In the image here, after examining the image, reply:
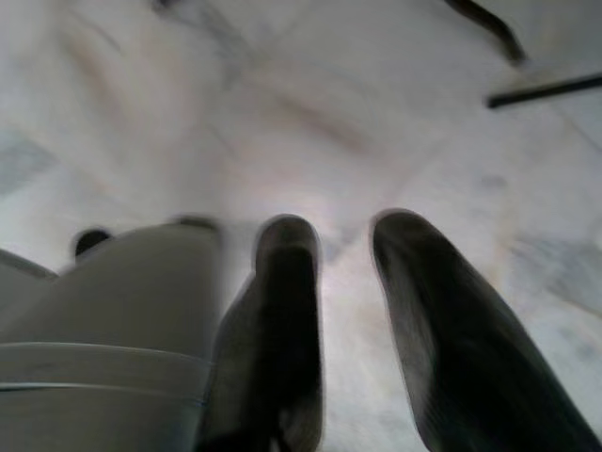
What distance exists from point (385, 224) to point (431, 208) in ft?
1.93

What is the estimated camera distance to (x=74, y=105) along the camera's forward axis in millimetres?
587

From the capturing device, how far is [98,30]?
59.7 centimetres

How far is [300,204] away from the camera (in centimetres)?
62.9

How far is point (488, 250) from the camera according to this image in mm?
660

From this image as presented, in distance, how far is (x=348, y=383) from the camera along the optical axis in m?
0.64

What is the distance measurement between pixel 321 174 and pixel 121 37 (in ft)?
1.25

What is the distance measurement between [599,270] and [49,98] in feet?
3.18

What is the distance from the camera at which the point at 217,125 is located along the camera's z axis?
60.3 cm

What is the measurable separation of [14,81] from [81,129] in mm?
128

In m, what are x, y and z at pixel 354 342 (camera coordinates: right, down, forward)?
(0.089, 0.203, 0.642)

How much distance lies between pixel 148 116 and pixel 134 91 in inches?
1.74

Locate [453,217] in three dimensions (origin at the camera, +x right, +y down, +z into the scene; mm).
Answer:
(261, -7, 650)

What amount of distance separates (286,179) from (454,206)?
291mm

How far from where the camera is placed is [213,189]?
2.011ft

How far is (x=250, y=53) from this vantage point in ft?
2.00

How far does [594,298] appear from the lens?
682 millimetres

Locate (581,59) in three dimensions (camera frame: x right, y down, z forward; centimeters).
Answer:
(51.9, -30.0, 70.3)
